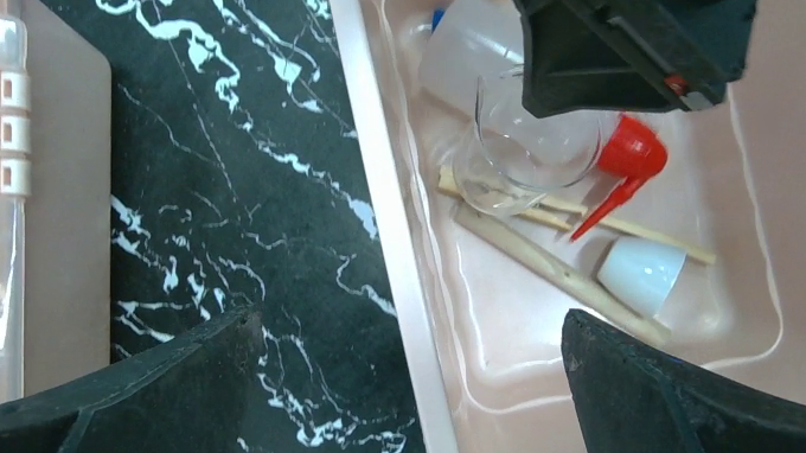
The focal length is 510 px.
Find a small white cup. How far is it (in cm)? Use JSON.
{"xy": [641, 268], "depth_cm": 29.0}
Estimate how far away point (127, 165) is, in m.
0.342
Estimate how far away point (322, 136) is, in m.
0.336
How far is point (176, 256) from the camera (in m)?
0.340
